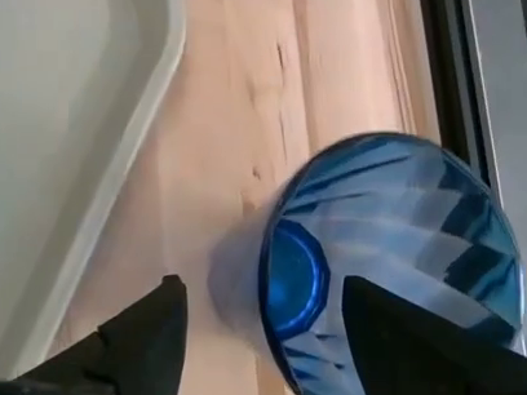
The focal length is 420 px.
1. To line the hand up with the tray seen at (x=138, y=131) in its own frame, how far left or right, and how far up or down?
Left 5.3 centimeters and up 2.8 centimeters
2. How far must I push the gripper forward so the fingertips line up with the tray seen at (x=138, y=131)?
9.7 centimeters
